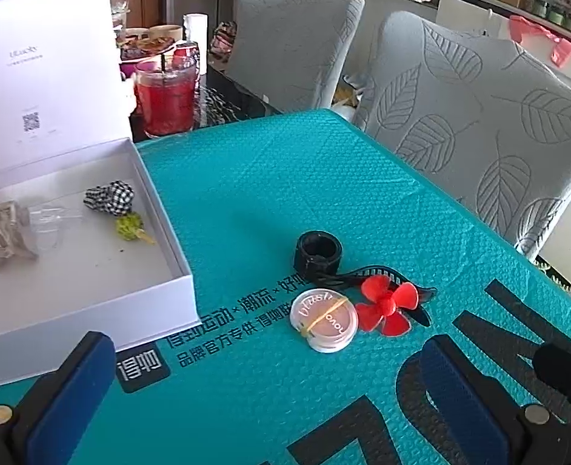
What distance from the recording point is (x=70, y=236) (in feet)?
1.08

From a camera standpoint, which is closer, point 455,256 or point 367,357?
point 367,357

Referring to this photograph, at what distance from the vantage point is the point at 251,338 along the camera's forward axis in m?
0.28

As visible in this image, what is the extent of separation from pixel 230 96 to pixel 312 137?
0.775 ft

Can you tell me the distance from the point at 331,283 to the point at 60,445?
270 mm

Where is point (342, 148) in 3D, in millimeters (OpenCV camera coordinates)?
(77, -111, 483)

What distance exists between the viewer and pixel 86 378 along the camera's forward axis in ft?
0.27

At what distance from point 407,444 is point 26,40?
53.3 centimetres

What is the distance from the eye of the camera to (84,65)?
34.1cm

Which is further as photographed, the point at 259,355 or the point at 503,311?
the point at 503,311

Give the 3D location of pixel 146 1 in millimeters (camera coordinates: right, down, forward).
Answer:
(-1409, -2404, 3135)

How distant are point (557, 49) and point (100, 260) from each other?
59.42 inches

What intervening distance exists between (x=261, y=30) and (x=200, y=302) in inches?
33.55

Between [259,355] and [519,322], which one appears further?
[519,322]

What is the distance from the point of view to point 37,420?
0.06m

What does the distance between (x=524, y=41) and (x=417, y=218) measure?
1236 mm

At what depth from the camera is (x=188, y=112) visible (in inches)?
19.09

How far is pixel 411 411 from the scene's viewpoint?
0.24 metres

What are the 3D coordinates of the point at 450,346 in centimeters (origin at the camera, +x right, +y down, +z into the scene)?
(4.8, 3.3, 9.7)

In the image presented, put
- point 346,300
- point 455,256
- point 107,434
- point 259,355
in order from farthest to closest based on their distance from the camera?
1. point 455,256
2. point 346,300
3. point 259,355
4. point 107,434

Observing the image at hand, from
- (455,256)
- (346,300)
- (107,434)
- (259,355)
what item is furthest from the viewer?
(455,256)

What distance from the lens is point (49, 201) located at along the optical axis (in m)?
0.36

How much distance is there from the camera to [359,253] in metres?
0.36
